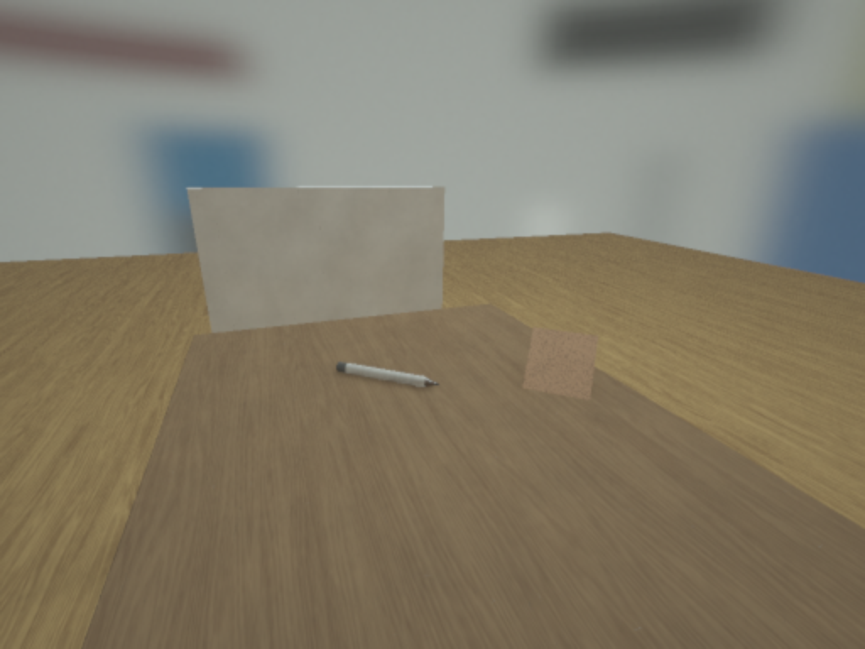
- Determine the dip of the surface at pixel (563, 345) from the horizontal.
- 50 deg.
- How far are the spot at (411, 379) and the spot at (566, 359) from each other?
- 186 mm.
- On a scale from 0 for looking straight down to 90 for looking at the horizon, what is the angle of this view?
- 70 deg.
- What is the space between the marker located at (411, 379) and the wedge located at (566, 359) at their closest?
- 100 mm.
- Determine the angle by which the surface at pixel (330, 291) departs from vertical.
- 0 deg.
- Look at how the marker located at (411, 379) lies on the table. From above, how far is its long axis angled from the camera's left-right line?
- 19 deg.
